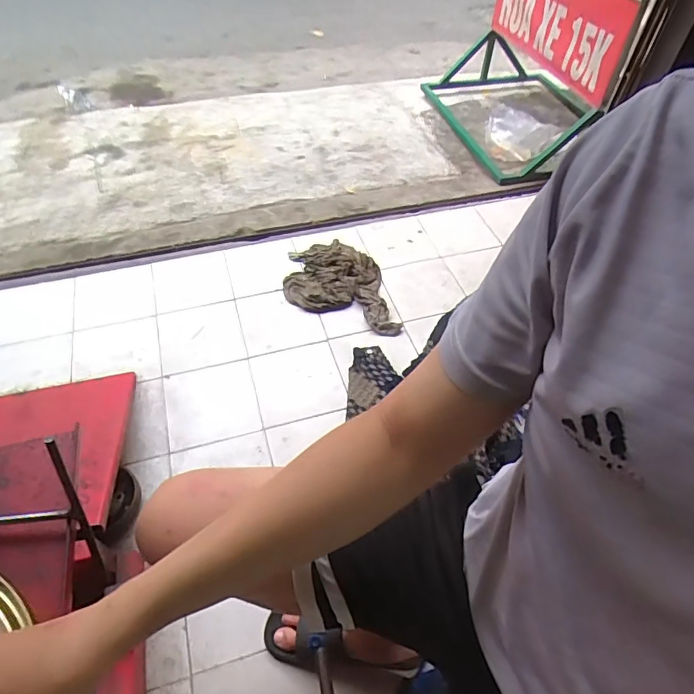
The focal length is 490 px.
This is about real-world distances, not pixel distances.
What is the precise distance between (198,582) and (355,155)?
1.546 m

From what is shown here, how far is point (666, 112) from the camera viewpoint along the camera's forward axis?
231 millimetres

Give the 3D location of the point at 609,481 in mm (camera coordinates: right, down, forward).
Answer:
(128, 66, 236)

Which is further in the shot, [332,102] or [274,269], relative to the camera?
[332,102]

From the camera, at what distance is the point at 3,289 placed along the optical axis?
1163mm

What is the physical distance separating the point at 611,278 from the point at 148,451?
92.4 centimetres

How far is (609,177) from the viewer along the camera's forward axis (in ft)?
0.787

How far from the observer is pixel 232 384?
1.069m

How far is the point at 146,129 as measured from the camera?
160.9 centimetres

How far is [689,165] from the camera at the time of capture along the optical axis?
217 millimetres

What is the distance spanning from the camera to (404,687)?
748 millimetres

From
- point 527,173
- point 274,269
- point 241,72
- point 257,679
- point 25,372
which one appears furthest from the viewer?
point 241,72

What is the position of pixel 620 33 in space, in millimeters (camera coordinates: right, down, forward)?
(721, -827, 1281)

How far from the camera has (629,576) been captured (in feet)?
0.802

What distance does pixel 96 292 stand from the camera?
117.5cm

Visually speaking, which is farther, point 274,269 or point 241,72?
point 241,72

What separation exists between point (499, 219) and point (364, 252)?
445 mm

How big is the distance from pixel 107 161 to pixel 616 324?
5.236ft

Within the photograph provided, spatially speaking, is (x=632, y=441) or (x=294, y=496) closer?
(x=632, y=441)

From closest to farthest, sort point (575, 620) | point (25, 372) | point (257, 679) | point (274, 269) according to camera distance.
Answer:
point (575, 620) < point (257, 679) < point (25, 372) < point (274, 269)

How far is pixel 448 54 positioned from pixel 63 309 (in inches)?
82.39

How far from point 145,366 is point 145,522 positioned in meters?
0.641

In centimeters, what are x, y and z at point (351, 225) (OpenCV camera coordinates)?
(1.2, -35.3, 140.6)
